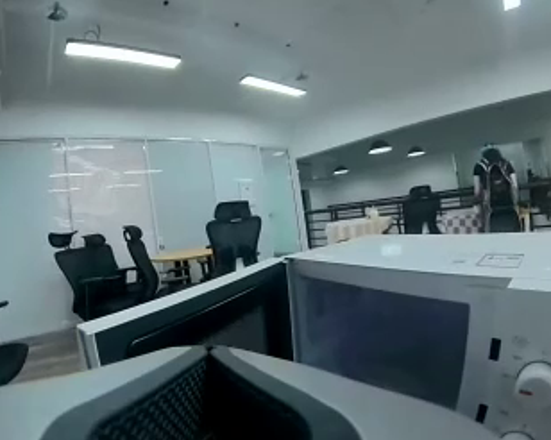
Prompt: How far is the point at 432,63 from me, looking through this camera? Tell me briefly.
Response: 372 cm from the camera.

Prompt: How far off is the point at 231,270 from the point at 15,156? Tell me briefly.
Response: ~292 cm

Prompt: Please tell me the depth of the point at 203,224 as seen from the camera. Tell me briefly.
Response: The depth is 406 cm.

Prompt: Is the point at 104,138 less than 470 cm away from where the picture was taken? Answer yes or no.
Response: yes

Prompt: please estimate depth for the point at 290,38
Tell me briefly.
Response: It's roughly 376 cm from the lens.

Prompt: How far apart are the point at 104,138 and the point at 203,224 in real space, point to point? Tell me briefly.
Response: Somewhere around 192 cm.

